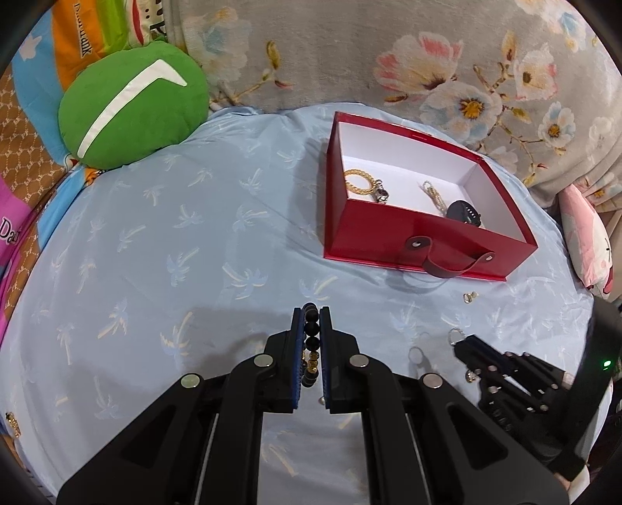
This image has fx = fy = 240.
(1) Find the distance between the spot at x=138, y=391 and the camera. Report lengths in mm. Use a full sentence.
Solution: The distance from the camera to the spot at x=138, y=391 is 154 mm.
(2) Compute the depth of the spot at x=446, y=254 in camera coordinates. Report lengths in mm. Use a full sentence.
Solution: The estimated depth of the spot at x=446, y=254 from the camera is 270 mm.
(3) For the log: distance between the spot at x=202, y=313 and the spot at x=346, y=369 in mm? Use a full sentence.
Solution: In the real scene, the spot at x=202, y=313 and the spot at x=346, y=369 are separated by 192 mm, point to point.
(4) what depth is the spot at x=337, y=213 at
Report lengths in mm. Use a full sentence.
Solution: Along the camera's viewing axis, the spot at x=337, y=213 is 258 mm out.
(5) As seen in the photo, which lies farther from the camera: the spot at x=202, y=313 or the spot at x=296, y=145? Use a full sentence.
Solution: In this photo, of the spot at x=202, y=313 and the spot at x=296, y=145, the more distant one is the spot at x=296, y=145.
(6) Which one is less deep in the scene, the spot at x=267, y=154 or the spot at x=346, y=369? Use a full sentence.
Solution: Out of the spot at x=267, y=154 and the spot at x=346, y=369, closest to the camera is the spot at x=346, y=369.
